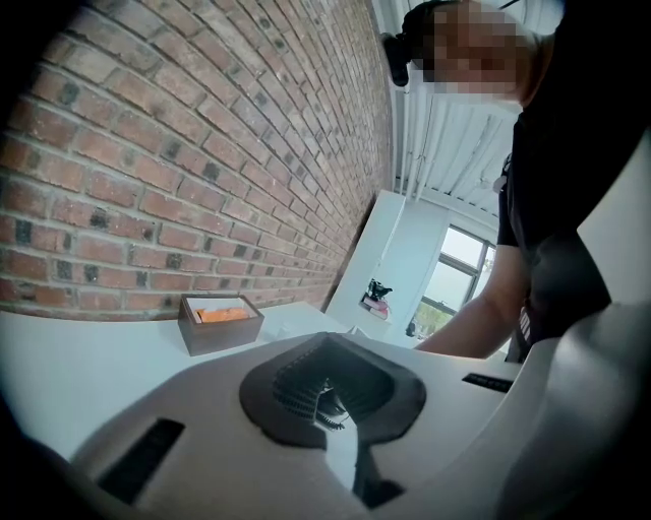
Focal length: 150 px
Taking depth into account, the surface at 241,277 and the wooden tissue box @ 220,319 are 21 cm apart.
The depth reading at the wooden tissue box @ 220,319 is 32 cm.
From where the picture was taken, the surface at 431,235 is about 230 cm away.
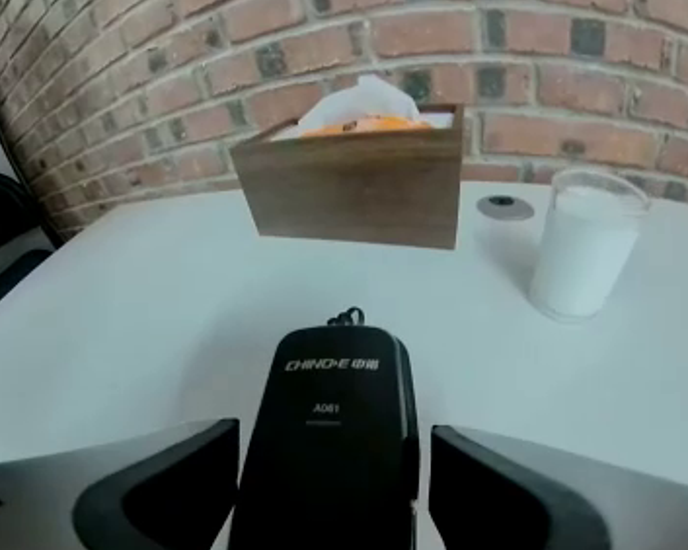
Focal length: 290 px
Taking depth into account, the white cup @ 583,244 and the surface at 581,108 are 27 cm apart.
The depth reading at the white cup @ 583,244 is 14 cm.
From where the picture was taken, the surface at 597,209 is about 13 cm away.
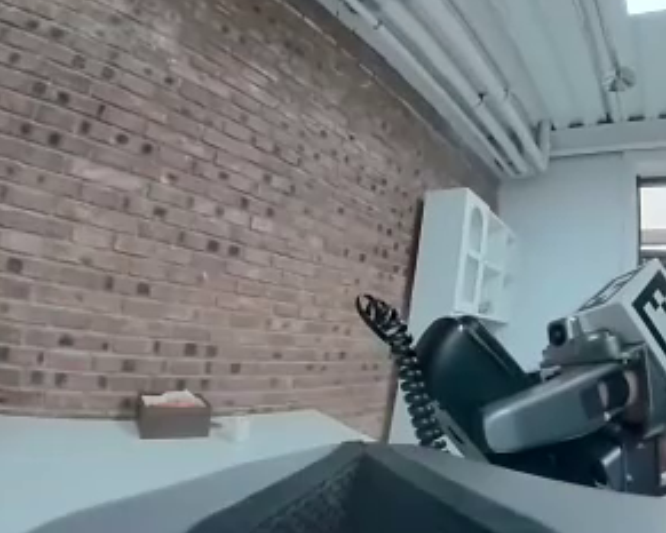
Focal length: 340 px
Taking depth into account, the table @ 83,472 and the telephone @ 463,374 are 84 cm apart.
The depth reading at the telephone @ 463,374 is 19 cm.
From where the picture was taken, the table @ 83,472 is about 60 cm away.
